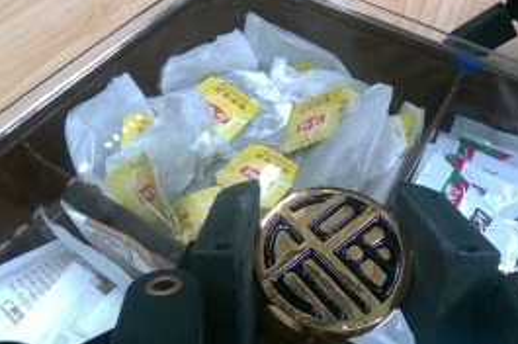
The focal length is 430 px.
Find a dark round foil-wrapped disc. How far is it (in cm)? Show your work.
Location: (331, 251)
Edges: (257, 262), (409, 262)
Size in the image = 409 - 257 = 152 px
Real size ≈ 3.0 cm
Distance from the camera = focal length · real size / size in the image = 430 · 3.0 / 152 = 8.5 cm
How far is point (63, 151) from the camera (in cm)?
15.8
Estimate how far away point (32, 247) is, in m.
0.171
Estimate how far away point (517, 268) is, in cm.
13.9
